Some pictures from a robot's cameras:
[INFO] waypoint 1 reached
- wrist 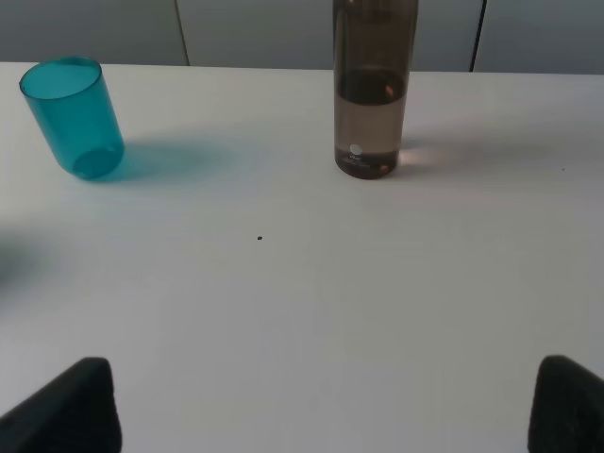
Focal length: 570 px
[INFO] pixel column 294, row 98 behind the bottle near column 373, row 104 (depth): 15.6 centimetres
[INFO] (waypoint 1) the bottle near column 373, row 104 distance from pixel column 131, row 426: 30.4 centimetres
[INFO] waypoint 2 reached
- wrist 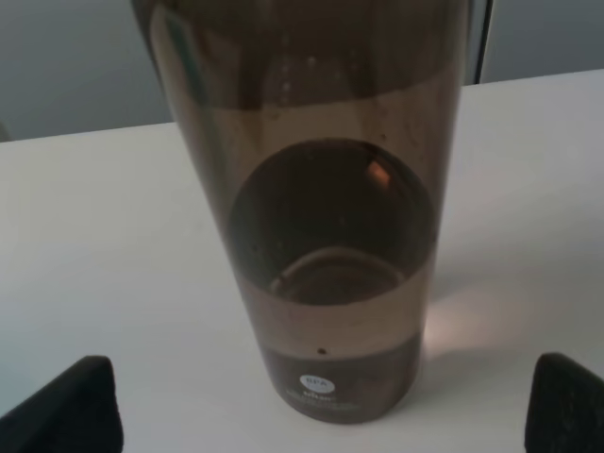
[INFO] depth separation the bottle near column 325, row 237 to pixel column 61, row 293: 13.9 centimetres
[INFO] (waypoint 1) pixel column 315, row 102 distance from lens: 63.0 centimetres
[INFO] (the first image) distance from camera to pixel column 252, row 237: 49.9 centimetres
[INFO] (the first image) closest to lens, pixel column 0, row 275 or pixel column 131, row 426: pixel column 131, row 426
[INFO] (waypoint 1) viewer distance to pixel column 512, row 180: 53.9 centimetres
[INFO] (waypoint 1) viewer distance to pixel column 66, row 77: 52.4 centimetres
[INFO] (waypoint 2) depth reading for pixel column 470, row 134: 34.8 centimetres
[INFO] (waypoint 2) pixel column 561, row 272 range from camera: 27.8 centimetres
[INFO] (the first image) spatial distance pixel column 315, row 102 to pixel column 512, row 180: 22.3 centimetres
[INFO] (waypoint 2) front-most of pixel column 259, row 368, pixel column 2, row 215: pixel column 259, row 368
